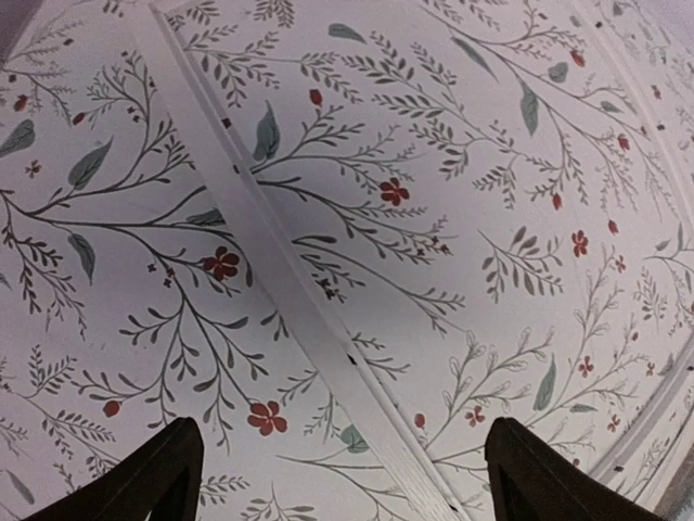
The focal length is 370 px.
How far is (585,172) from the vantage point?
8.18 inches

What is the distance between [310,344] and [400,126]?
0.12 m

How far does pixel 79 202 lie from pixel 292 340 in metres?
0.13

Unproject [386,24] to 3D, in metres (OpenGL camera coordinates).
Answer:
(0.026, 0.138, -0.191)

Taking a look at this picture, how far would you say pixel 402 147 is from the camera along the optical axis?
0.18 m

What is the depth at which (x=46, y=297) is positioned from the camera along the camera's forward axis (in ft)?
0.48

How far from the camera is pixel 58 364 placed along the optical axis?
0.14 metres

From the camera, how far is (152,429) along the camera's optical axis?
0.15m

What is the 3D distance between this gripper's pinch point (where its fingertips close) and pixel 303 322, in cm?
8.0

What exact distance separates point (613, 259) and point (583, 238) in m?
0.03

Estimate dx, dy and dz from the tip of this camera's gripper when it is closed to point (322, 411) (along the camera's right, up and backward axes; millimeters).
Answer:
(-10, -23, -72)

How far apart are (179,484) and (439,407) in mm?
136

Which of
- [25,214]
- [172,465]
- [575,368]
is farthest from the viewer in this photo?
[575,368]

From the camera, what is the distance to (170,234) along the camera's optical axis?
6.35 inches

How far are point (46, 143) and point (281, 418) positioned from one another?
0.19 meters

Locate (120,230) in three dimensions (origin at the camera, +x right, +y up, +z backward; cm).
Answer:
(-10.8, 1.2, -15.7)

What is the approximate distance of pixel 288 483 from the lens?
16.0 cm

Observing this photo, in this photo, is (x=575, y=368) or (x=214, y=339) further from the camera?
(x=575, y=368)

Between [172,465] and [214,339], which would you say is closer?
[172,465]

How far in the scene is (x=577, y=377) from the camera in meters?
0.19

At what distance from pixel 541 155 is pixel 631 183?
0.10 m

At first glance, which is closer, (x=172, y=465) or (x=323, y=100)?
(x=172, y=465)

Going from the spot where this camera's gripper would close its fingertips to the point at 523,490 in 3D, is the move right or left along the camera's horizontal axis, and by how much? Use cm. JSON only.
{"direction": "right", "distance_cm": 4.4}

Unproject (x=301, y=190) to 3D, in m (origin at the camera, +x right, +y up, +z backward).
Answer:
(-0.020, 0.031, -0.174)

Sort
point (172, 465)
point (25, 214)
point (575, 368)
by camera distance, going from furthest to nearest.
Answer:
point (575, 368) > point (25, 214) > point (172, 465)

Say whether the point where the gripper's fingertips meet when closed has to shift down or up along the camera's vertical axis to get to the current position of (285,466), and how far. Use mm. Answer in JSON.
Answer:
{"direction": "down", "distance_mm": 52}

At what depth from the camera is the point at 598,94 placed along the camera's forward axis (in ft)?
0.72
